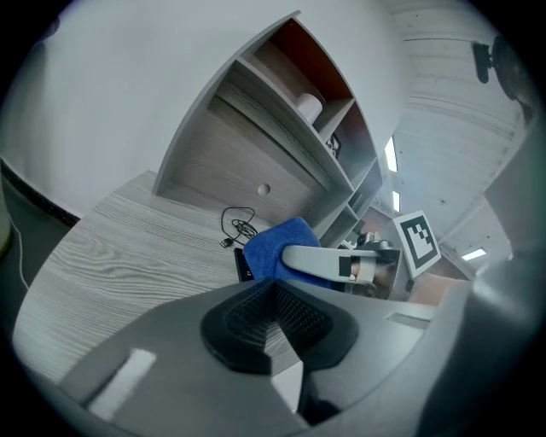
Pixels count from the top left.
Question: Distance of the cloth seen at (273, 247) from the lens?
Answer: 15.0 centimeters

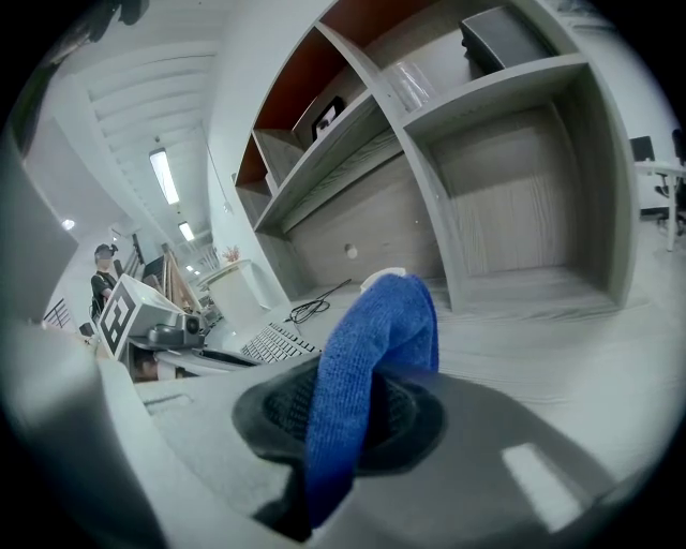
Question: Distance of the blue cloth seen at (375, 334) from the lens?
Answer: 7.9 centimeters

